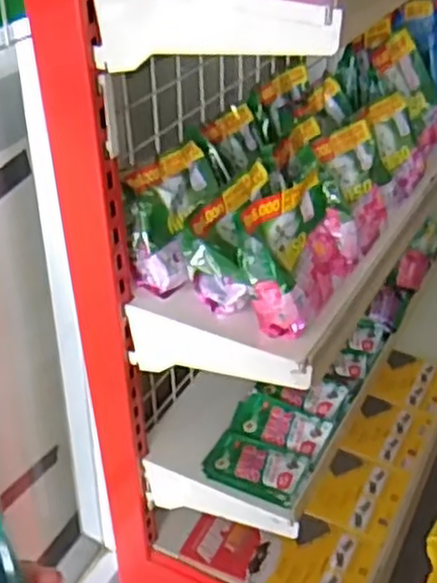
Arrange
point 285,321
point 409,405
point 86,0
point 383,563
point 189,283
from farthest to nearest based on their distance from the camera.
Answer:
point 409,405 → point 383,563 → point 189,283 → point 285,321 → point 86,0

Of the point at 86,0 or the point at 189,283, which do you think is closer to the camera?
the point at 86,0

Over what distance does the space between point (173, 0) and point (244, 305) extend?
12.67 inches

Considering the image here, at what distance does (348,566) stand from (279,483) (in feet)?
0.733

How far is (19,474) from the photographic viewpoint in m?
1.172

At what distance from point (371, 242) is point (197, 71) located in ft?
0.979

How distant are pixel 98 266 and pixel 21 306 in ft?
0.871

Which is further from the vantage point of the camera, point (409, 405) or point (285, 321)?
point (409, 405)

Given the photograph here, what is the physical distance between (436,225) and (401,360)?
281 millimetres

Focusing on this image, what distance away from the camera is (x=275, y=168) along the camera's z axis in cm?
83.3

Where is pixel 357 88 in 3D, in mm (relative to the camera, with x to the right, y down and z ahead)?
(209, -304, 1079)

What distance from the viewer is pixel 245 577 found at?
3.406 feet

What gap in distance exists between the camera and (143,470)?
0.994m

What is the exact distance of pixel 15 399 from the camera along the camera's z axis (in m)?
1.098

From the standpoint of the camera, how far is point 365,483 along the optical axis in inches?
46.16

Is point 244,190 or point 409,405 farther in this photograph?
point 409,405

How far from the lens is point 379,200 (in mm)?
935

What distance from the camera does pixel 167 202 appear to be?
0.826 meters

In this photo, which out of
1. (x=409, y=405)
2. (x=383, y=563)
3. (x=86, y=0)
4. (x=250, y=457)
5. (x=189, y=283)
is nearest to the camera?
(x=86, y=0)

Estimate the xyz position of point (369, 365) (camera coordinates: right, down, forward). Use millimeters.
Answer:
(236, 116, 1119)

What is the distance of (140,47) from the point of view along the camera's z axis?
2.079 ft

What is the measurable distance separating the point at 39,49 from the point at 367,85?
564 millimetres

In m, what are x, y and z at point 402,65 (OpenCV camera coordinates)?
(0.280, -0.345, 1.094)
